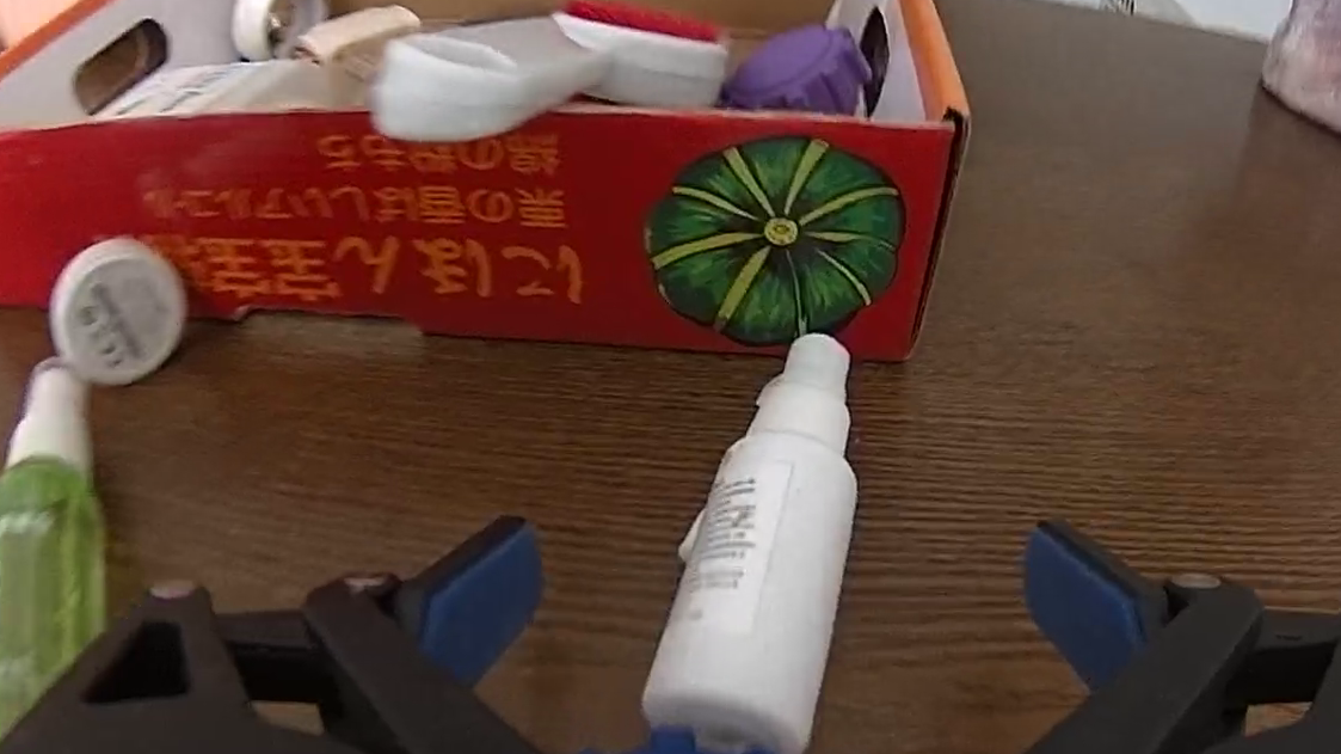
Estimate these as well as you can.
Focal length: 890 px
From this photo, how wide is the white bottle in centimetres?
around 2.8 centimeters

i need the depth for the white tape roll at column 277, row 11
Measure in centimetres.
around 34.1 centimeters

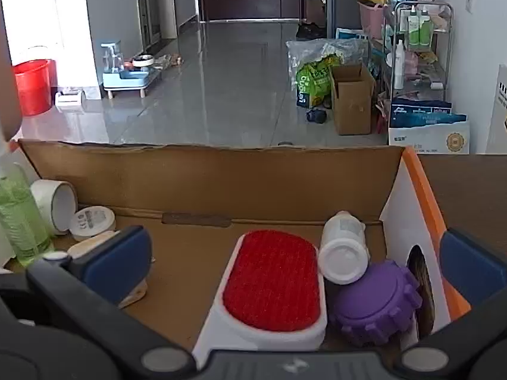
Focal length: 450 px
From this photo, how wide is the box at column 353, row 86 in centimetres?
around 18.9 centimeters

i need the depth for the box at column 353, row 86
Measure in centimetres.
around 209.0 centimeters

